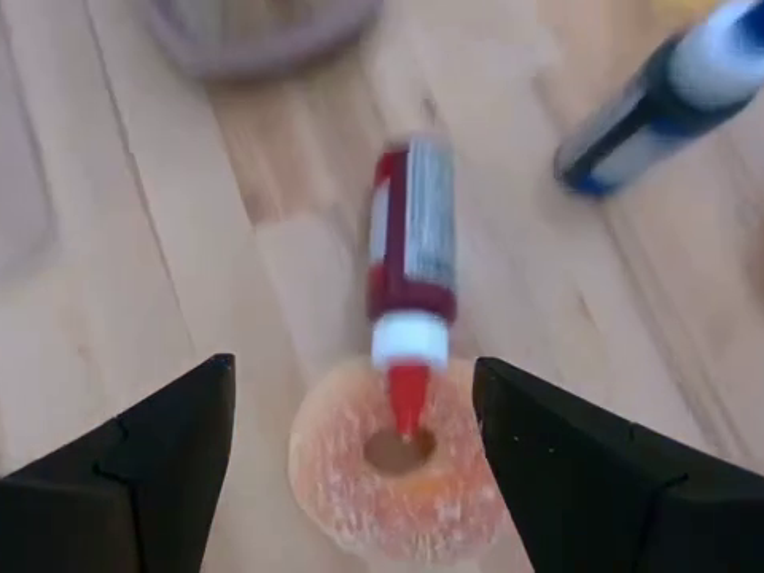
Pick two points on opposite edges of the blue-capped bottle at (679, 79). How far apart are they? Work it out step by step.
Physical size ≈ 3.3 cm
Edges: (659, 48), (711, 129)
Size in the image = sqrt((711 - 659)^2 + (129 - 48)^2) = 96 px
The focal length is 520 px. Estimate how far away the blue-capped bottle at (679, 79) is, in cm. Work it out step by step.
Distance from the camera = focal length * physical size / size in the image = 520 * 3.3 / 96 = 17.9 cm
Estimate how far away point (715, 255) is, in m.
0.241
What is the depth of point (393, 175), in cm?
21.3
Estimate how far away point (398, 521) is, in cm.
19.1
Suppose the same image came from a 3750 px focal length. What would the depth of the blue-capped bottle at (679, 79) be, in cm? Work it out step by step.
Distance from the camera = focal length * physical size / size in the image = 3750 * 3.3 / 96 = 128.9 cm
